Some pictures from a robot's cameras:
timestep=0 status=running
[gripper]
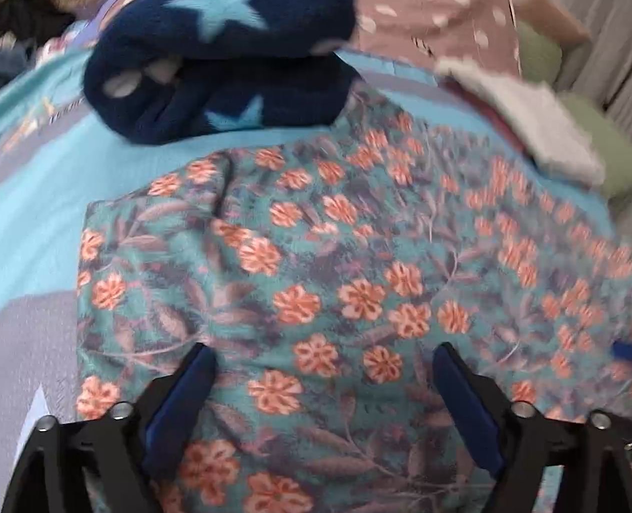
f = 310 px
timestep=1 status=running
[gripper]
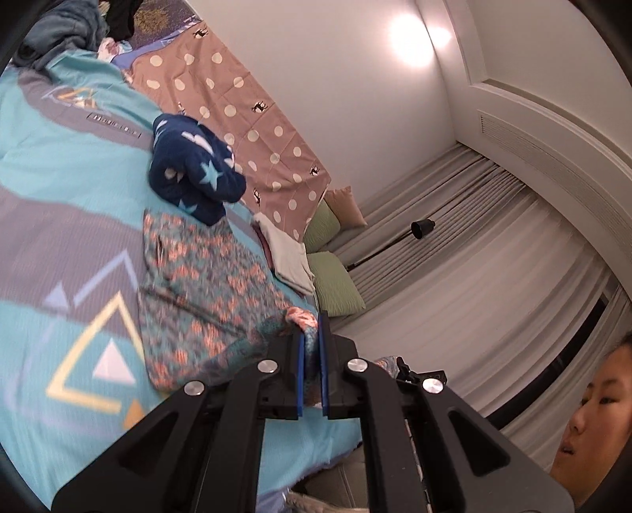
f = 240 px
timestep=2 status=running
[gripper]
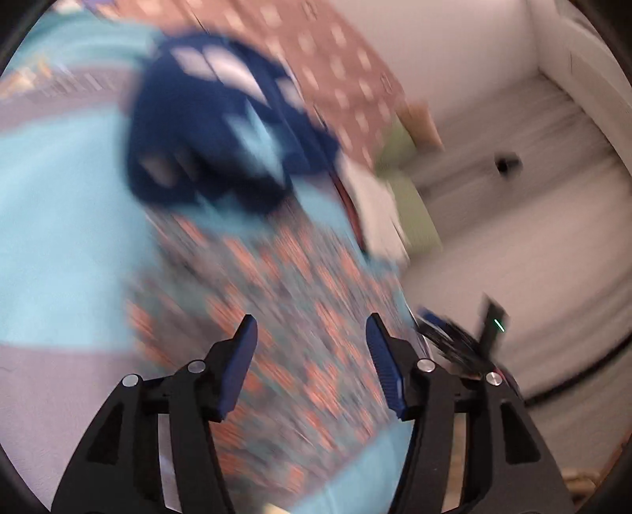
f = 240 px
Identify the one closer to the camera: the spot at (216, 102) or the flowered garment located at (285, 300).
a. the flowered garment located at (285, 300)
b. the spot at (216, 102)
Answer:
b
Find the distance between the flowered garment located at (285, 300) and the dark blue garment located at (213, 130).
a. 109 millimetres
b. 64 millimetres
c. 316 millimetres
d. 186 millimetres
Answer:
d
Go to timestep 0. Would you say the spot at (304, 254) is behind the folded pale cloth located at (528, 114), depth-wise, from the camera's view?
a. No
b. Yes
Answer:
a
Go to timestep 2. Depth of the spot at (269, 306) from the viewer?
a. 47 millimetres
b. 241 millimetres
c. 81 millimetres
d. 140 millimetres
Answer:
b
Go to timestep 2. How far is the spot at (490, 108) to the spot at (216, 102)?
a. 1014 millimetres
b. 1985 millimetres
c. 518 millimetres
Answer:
b
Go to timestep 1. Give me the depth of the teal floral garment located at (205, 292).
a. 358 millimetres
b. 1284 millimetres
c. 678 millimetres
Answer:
a
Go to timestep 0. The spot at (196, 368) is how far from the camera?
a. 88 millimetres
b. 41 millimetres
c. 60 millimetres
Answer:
a
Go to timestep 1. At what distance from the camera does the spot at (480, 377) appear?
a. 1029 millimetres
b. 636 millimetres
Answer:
a
